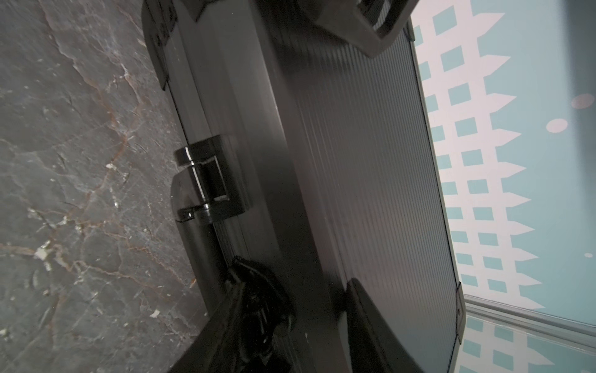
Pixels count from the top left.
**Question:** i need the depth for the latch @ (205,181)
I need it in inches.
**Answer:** 3.7 inches

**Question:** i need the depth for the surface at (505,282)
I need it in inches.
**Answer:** 18.5 inches

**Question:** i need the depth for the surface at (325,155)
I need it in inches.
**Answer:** 3.7 inches

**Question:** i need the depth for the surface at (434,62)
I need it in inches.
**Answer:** 15.5 inches

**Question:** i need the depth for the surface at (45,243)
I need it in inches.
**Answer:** 4.1 inches

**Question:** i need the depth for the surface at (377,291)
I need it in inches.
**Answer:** 4.6 inches

